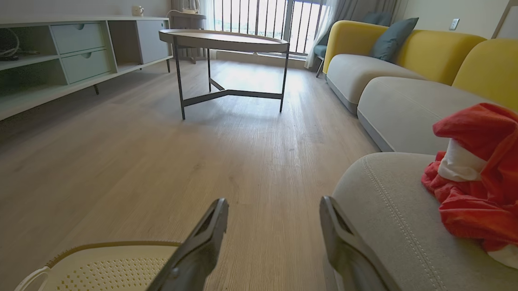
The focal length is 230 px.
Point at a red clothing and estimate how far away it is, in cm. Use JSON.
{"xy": [500, 185], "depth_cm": 26.1}
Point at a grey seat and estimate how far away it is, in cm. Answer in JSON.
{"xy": [407, 241], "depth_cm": 31.9}
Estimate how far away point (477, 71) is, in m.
1.337
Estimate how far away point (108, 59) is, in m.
1.569
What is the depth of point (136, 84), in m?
2.073
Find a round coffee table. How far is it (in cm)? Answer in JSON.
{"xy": [223, 39], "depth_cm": 127.8}
